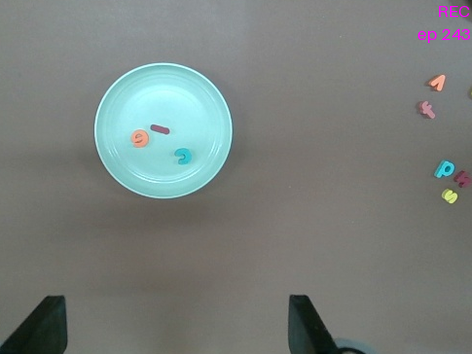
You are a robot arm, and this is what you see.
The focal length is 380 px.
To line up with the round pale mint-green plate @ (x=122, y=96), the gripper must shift left.
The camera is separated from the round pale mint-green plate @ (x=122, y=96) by 54 centimeters.
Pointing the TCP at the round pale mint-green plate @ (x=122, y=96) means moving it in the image up.
